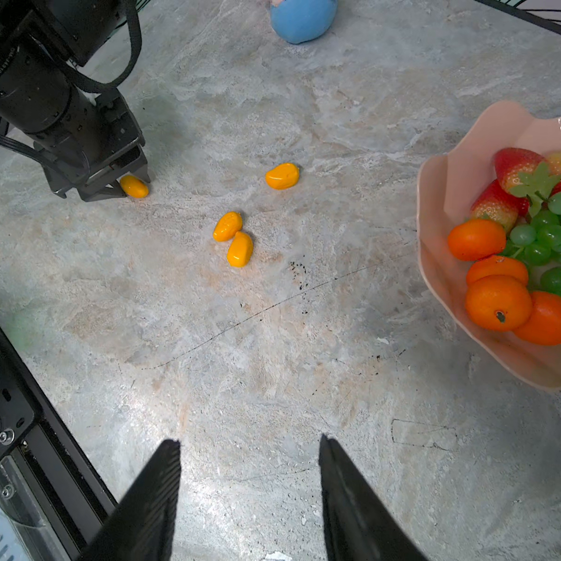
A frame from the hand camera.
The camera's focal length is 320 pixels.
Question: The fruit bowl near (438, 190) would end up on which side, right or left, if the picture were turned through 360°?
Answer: Right

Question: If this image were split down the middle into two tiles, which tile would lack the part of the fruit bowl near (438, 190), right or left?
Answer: Left

